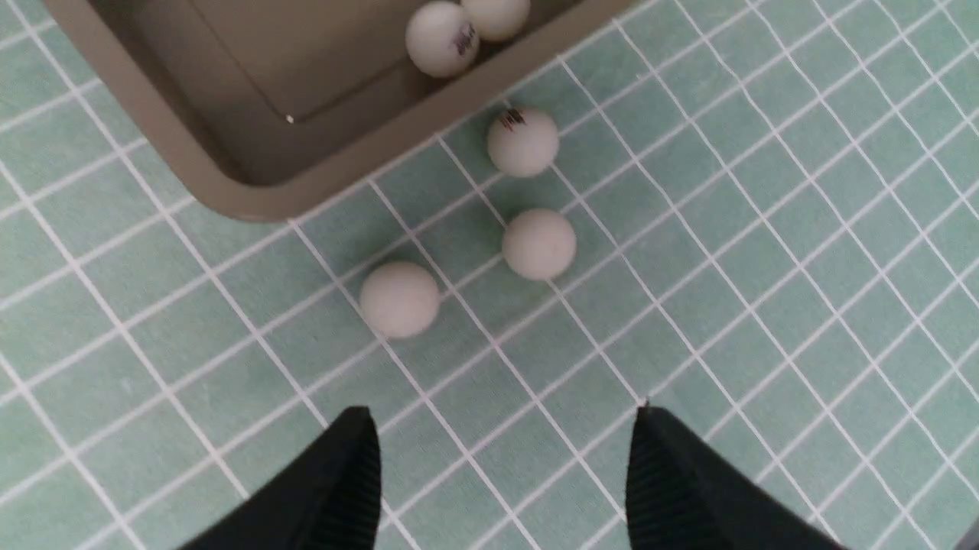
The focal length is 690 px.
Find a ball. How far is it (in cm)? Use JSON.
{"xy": [399, 292], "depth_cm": 33.0}
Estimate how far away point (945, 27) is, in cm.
51.5
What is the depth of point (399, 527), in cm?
34.1
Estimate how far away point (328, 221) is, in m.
0.36
